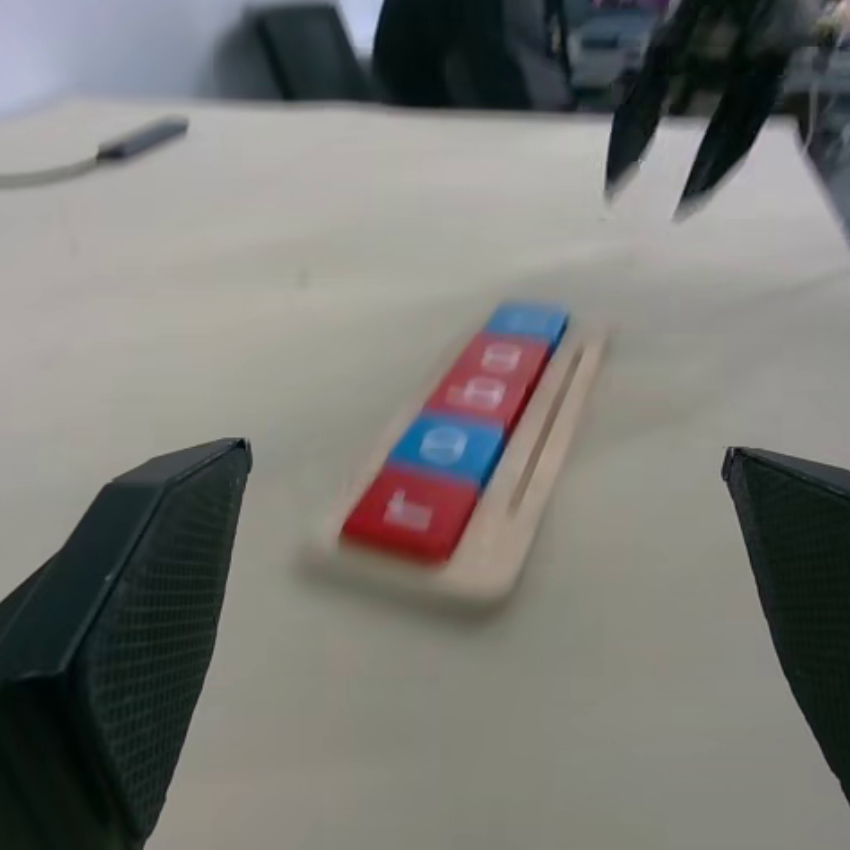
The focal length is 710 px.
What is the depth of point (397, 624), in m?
0.20
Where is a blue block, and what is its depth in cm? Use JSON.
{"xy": [442, 445], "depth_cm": 25.3}
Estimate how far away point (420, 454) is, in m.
0.25
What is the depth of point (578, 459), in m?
0.27
